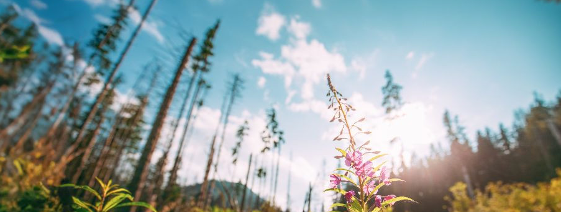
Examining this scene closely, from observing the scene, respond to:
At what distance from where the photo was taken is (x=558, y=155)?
30364mm

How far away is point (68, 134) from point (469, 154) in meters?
44.3

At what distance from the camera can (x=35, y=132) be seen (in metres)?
38.4

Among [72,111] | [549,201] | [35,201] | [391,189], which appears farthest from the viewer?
[72,111]

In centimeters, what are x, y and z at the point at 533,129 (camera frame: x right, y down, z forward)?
(3399, 318, 3413)

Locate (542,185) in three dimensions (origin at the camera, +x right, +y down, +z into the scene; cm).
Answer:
(735, 222, 704)

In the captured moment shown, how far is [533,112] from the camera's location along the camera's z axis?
3364cm

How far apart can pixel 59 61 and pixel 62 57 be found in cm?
61

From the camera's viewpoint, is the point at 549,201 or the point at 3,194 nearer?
the point at 3,194

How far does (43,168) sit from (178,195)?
534cm

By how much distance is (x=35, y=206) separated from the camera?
10.6 ft

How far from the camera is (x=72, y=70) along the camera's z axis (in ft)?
90.0

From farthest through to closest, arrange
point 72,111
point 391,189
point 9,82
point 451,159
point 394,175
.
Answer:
point 451,159
point 9,82
point 72,111
point 391,189
point 394,175

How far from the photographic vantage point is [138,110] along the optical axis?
26423mm

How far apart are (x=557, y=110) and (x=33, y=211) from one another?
5085 centimetres

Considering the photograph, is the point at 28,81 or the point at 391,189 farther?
the point at 28,81

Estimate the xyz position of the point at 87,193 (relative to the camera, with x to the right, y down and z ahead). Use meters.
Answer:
(-3.43, 1.65, 6.08)

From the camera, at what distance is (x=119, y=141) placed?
90.6 ft

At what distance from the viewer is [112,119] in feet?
73.2

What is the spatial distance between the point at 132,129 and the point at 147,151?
24777 millimetres

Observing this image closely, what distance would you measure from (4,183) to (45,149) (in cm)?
105

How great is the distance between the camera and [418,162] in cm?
4468

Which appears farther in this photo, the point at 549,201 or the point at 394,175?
the point at 549,201
